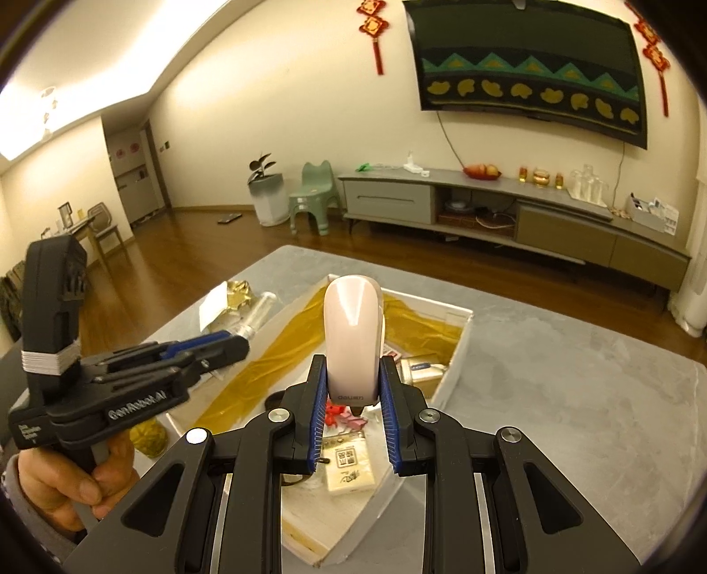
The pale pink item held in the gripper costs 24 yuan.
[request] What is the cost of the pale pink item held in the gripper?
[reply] The item costs 24 yuan.
[request] Out of the spot at [351, 326] and the spot at [419, 369], which one is the farther away?
[reply] The spot at [419, 369], by depth.
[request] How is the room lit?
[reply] The room is lit by warm indoor light, with a bright glow along the ceiling at the upper left.
[request] The spot at [234, 413] or the spot at [315, 236], farther from camera?
[reply] The spot at [315, 236], I'd say.
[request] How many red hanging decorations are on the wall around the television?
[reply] Two decorations
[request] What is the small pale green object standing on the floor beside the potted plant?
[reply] It is a small chair.
[request] Which is nearer to the camera, would you say: the box at [460, 349] or the spot at [139, 220]?
[reply] Going with the box at [460, 349].
